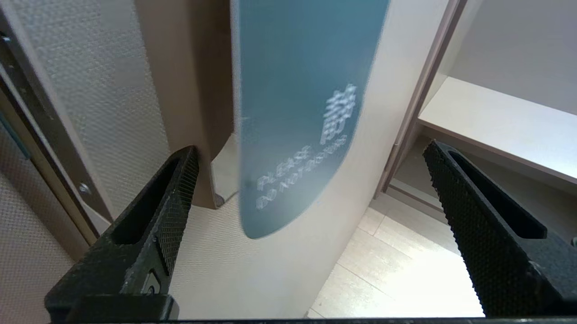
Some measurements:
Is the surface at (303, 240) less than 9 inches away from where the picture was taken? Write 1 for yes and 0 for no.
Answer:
0
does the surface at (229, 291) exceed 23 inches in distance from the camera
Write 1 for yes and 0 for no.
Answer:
0
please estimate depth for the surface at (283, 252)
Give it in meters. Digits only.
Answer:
0.464
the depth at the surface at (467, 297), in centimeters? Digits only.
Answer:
100.8
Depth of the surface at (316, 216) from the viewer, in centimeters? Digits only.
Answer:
55.0
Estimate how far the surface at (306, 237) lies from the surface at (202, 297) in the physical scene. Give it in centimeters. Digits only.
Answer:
27.6
